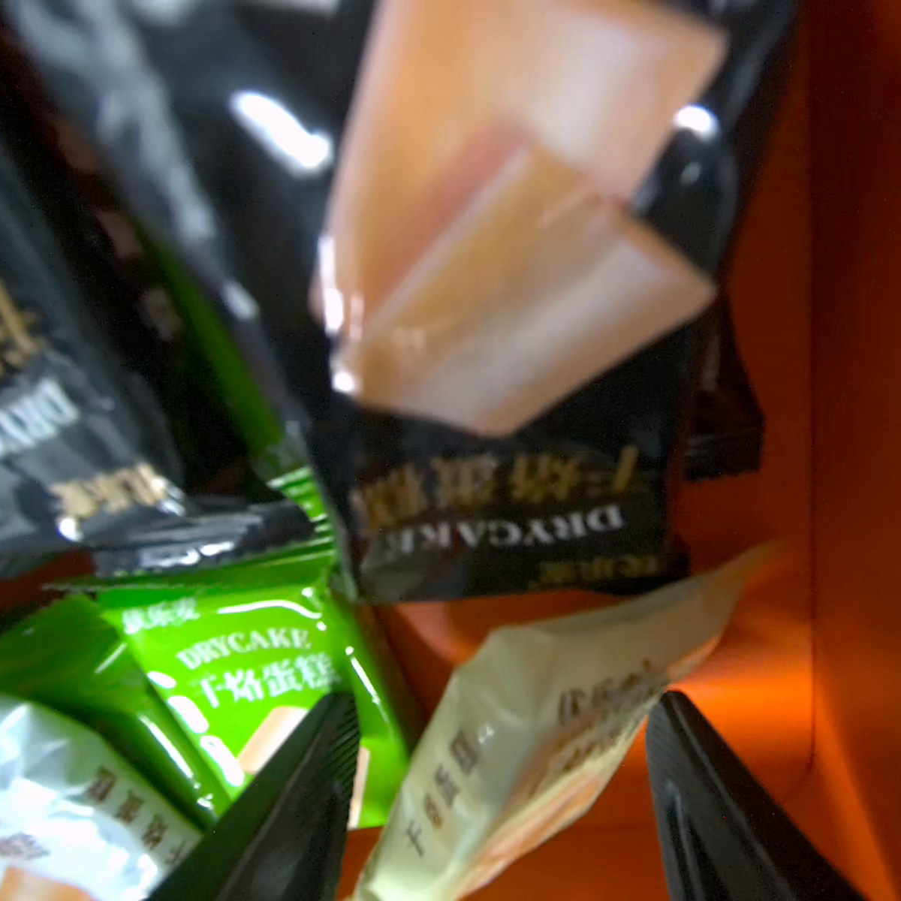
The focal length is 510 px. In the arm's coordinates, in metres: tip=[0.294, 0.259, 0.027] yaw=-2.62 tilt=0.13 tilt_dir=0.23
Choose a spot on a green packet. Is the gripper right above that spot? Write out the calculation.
Green packet: pixel (254, 655)
Where the gripper would land: (506, 736)
Error right in the picture ≈ -0.045 m
Error up in the picture ≈ 0.016 m
Picture right, in the arm's axes = (cos(yaw), sin(yaw)) = (cos(-2.62), sin(-2.62)) = (-0.867, -0.498)
Picture up, in the arm's axes = (-sin(yaw), cos(yaw)) = (0.498, -0.867)
Move = error right * picture right + error up * picture up = -0.045 * (-0.867, -0.498) + 0.016 * (0.498, -0.867) = (0.047, 0.009) m
New position = tip + move = (0.294, 0.259) + (0.047, 0.009) = (0.341, 0.268) m
Distance to move = sqrt(0.047^2 + 0.009^2) = 0.048 m
Lined up (within 0.02 m)? 0.048 >= 0.02, so no
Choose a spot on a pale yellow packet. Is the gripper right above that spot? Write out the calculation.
Pale yellow packet: pixel (540, 726)
Where the gripper would land: (506, 736)
Error right in the picture ≈ 0.005 m
Error up in the picture ≈ 0.026 m
Picture right, in the arm's axes = (cos(yaw), sin(yaw)) = (cos(-2.62), sin(-2.62)) = (-0.867, -0.498)
Picture up, in the arm's axes = (-sin(yaw), cos(yaw)) = (0.498, -0.867)
Move = error right * picture right + error up * picture up = 0.005 * (-0.867, -0.498) + 0.026 * (0.498, -0.867) = (0.009, -0.025) m
New position = tip + move = (0.294, 0.259) + (0.009, -0.025) = (0.303, 0.234) m
Distance to move = sqrt(0.009^2 + (-0.025)^2) = 0.027 m
Lined up (within 0.02 m)? 0.027 >= 0.02, so no
